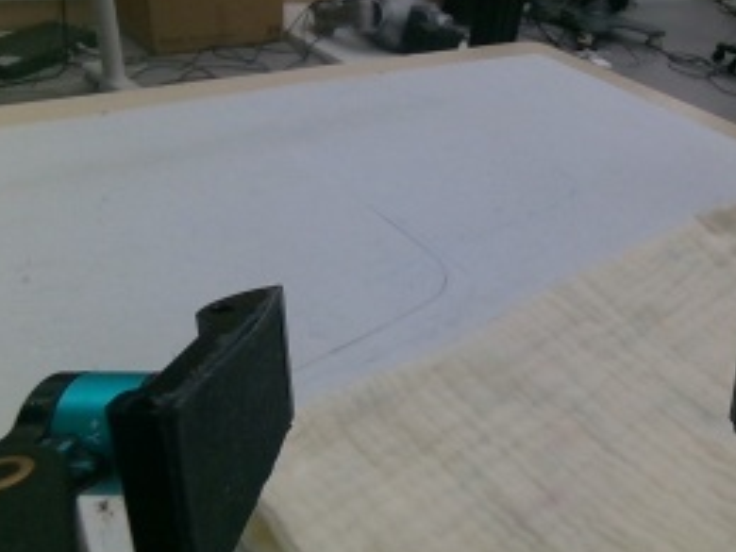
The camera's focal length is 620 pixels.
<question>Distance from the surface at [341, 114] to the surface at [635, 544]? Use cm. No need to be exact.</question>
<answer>~31 centimetres</answer>
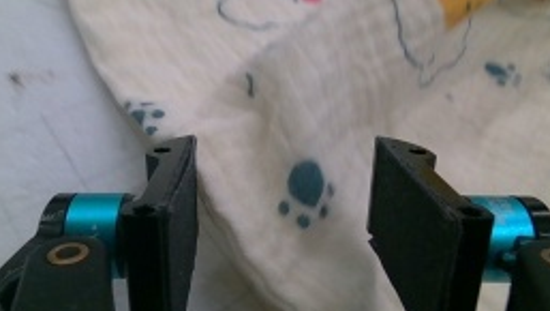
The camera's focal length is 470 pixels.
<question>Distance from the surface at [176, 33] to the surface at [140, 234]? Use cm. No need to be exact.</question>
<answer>~11 centimetres</answer>
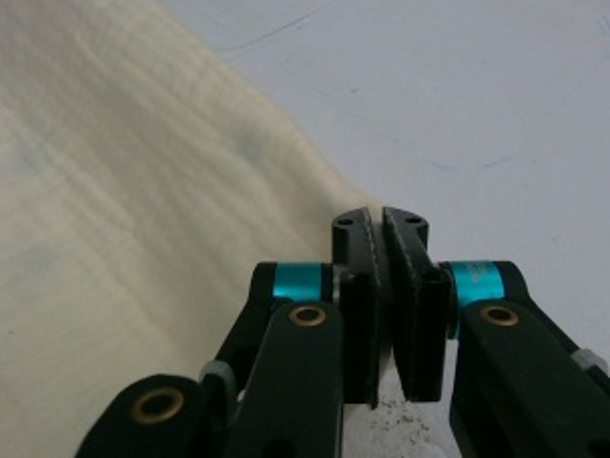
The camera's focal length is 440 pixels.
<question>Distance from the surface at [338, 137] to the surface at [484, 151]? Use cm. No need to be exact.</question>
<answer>~6 centimetres</answer>
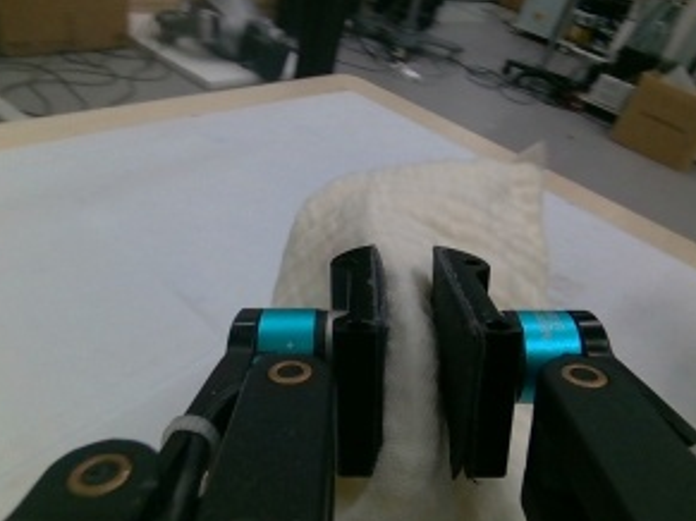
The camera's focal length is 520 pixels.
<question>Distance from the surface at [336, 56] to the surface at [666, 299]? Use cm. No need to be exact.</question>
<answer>~120 centimetres</answer>
